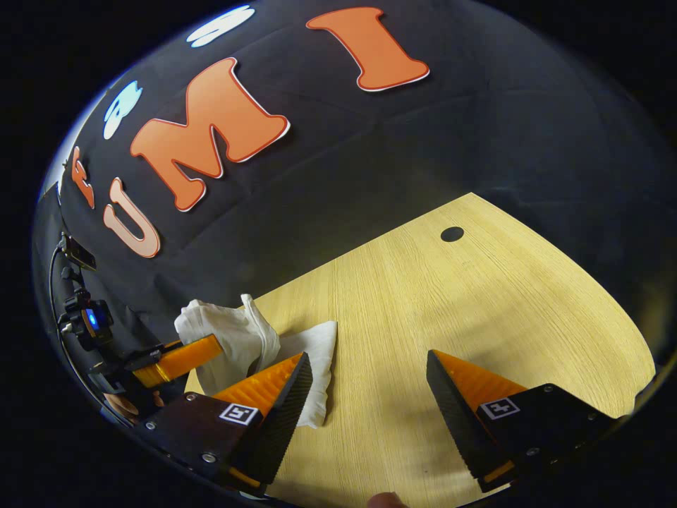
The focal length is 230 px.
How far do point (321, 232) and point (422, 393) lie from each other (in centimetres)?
45.3

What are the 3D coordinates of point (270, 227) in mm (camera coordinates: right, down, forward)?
(-169, -74, 538)

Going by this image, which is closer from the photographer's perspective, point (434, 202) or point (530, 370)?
point (530, 370)

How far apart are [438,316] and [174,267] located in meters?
0.778

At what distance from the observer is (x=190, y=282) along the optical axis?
65.9cm

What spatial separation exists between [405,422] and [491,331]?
0.557ft

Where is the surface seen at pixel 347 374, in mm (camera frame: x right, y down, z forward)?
(9, 210, 303)

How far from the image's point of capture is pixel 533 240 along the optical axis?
28.5 cm

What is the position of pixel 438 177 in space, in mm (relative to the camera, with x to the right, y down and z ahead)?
(230, -208, 467)

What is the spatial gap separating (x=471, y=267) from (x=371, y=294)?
194mm

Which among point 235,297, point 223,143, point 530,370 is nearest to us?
point 530,370

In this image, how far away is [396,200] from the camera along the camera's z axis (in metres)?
0.511

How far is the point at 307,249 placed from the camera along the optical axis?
0.594m

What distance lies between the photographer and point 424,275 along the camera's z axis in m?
0.382

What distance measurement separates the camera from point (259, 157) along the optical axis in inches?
16.08

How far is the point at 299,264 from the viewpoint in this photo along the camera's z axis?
0.631 meters

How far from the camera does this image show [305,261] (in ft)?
2.046

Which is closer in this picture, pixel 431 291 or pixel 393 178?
pixel 431 291

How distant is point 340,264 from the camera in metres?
0.582

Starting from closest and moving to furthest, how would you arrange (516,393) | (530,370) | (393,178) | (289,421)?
1. (516,393)
2. (289,421)
3. (530,370)
4. (393,178)

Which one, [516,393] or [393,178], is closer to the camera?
[516,393]

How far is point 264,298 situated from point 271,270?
114 mm

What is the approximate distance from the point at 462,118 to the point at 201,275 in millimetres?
878
